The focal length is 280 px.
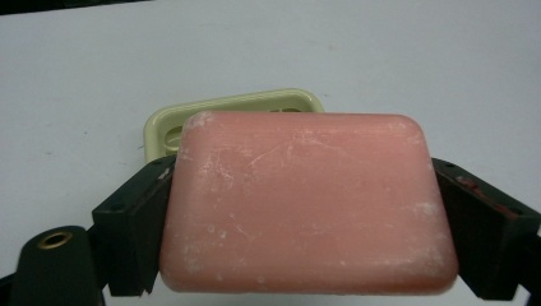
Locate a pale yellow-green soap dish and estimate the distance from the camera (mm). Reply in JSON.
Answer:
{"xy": [163, 119], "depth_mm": 182}

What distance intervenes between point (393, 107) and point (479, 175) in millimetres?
86

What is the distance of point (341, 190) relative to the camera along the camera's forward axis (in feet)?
0.24

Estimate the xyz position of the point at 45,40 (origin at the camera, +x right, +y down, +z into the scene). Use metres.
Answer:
(-0.208, -0.105, 0.254)

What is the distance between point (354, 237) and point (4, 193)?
22.0cm

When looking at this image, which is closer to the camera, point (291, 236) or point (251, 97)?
point (291, 236)

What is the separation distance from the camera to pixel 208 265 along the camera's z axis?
6.6 centimetres

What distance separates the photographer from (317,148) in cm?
7.9

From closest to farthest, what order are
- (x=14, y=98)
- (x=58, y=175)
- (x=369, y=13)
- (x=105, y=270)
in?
(x=105, y=270) → (x=58, y=175) → (x=14, y=98) → (x=369, y=13)

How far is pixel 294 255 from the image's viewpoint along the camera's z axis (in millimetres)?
67

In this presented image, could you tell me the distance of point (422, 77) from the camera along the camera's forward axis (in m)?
0.28

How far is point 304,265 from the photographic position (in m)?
0.07

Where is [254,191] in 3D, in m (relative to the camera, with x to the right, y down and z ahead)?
(-0.004, 0.010, 0.074)

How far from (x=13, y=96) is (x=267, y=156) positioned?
0.821ft

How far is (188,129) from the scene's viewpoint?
0.08 metres

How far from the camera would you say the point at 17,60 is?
238 mm

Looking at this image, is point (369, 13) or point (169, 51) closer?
point (169, 51)

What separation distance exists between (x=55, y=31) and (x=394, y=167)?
0.33 metres
